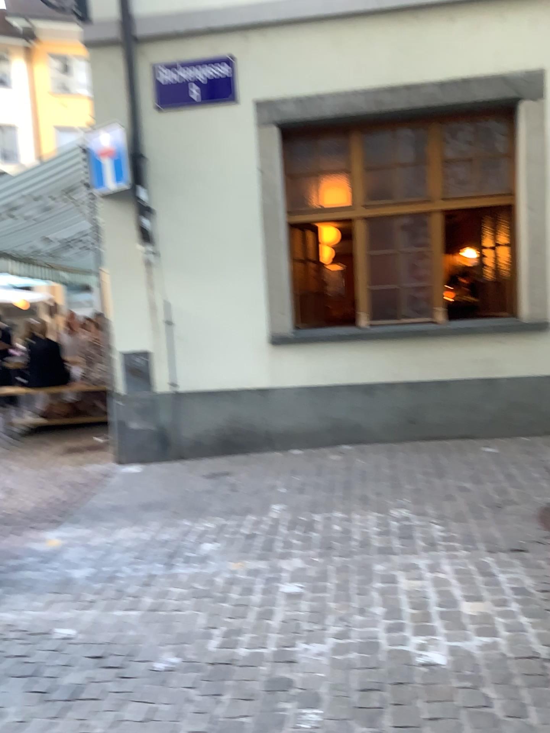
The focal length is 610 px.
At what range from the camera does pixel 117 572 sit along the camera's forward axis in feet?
11.1

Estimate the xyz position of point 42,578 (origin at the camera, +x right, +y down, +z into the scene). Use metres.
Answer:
(-1.29, 1.23, 3.42)

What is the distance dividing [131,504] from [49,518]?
0.60 meters

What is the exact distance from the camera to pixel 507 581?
9.29 feet

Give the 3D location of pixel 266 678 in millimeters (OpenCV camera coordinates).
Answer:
(-27, 1180, 2246)

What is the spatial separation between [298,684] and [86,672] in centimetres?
84

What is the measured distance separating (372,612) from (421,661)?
40 centimetres

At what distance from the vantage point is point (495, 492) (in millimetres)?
4020

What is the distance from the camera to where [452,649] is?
7.59ft

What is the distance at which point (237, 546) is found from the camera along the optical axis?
3.57 metres

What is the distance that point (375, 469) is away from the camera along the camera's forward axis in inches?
189

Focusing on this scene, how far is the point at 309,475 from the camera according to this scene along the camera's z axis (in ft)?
15.9

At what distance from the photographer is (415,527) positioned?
11.8 ft

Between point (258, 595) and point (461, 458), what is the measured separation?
2.53 m

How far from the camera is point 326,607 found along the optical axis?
8.98 ft

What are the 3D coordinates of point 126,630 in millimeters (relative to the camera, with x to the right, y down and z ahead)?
(-657, 1207, 2709)
